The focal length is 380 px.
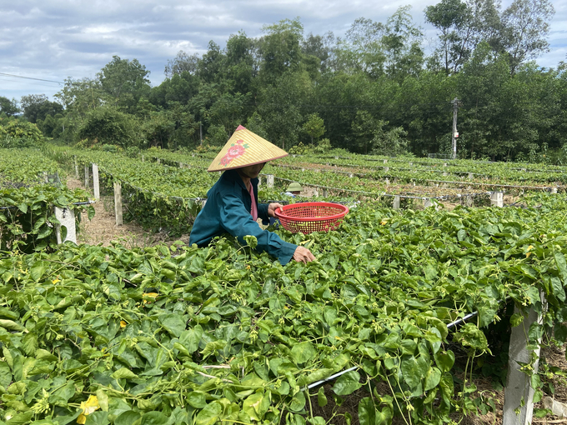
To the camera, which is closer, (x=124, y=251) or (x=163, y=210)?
(x=124, y=251)

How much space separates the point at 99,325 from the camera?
144 centimetres

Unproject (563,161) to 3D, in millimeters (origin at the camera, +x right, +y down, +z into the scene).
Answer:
(18688, -3426, 25594)

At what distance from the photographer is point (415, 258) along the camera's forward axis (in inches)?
87.9

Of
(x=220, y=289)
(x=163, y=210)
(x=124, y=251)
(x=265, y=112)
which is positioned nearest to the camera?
(x=220, y=289)

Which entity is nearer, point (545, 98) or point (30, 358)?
point (30, 358)

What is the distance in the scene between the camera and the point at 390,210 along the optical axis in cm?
357

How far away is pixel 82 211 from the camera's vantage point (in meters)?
4.20

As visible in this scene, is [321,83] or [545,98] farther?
[321,83]

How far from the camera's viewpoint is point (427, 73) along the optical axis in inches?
1400

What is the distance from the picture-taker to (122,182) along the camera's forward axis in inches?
352

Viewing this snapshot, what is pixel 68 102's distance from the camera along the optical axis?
46812 millimetres

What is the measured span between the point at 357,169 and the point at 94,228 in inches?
520

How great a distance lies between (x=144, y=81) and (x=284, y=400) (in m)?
84.2

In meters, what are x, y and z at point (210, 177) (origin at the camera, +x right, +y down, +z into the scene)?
(-1.66, -0.81, 8.73)

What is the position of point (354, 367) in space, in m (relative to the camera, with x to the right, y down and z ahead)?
(0.24, 0.53, 1.31)

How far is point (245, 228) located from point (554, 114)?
1365 inches

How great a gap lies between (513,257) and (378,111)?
121 feet

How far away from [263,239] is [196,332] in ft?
3.17

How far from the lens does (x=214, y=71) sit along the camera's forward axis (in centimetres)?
5612

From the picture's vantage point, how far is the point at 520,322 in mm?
1989

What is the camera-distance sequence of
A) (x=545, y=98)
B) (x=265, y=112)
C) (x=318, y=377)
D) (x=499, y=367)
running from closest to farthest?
(x=318, y=377), (x=499, y=367), (x=545, y=98), (x=265, y=112)

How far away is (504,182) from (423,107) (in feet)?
81.1
